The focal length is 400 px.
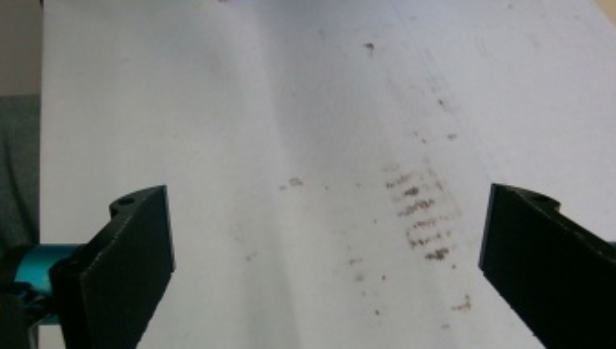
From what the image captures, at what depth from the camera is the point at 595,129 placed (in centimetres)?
32.7

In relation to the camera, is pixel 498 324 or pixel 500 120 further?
pixel 500 120

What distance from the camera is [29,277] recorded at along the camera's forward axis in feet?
0.223

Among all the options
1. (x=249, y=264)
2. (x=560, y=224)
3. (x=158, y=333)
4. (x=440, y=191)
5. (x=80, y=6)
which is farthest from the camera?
(x=80, y=6)

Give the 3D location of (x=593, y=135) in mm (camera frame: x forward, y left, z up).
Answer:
(324, -224, 31)

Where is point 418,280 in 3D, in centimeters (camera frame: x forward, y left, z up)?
(25.0, -6.9, -6.7)

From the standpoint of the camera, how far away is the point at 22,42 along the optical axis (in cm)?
112.4

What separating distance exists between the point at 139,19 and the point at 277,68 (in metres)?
0.126

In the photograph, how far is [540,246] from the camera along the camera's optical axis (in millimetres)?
84

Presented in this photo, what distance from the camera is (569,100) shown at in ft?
1.110

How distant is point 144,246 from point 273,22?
0.293 metres

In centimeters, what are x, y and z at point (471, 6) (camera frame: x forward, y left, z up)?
(38.0, -15.2, 15.7)

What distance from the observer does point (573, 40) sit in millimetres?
375

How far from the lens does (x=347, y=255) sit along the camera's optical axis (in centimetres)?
25.2

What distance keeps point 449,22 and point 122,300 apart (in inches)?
14.63

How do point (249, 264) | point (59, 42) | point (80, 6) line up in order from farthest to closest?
1. point (80, 6)
2. point (59, 42)
3. point (249, 264)

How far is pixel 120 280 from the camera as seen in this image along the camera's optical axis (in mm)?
73

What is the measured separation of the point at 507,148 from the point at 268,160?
182mm

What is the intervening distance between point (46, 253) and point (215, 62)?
262 millimetres

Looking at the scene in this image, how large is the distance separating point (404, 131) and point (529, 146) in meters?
0.098

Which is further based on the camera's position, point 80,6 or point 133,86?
point 80,6

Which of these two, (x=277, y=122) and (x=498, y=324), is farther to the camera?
(x=277, y=122)

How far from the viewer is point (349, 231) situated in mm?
260
